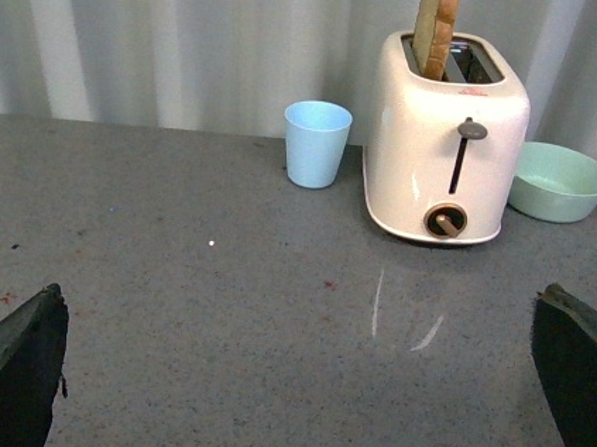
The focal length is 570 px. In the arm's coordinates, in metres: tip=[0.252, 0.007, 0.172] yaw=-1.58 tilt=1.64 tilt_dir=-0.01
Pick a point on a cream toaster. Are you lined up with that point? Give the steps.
Cream toaster: pixel (448, 144)
Spot straight below the gripper: below the image
Offset right in the image ≈ 0.172 m
Offset up in the image ≈ 0.382 m
Image right, in the arm's axes = (cos(yaw), sin(yaw)) = (cos(-1.58), sin(-1.58)) = (-0.009, -1.000)
Image up, in the arm's axes = (-sin(yaw), cos(yaw)) = (1.000, -0.009)
Move = offset right × image right + offset up × image up = 0.172 × (-0.009, -1.000) + 0.382 × (1.000, -0.009) = (0.380, -0.175) m
New position = tip + move = (0.252, 0.007) + (0.380, -0.175) = (0.632, -0.168) m
Distance to move = √(0.380² + (-0.175)²) = 0.418 m
Lined up (within 0.02 m)? 0.418 ≥ 0.02, so no
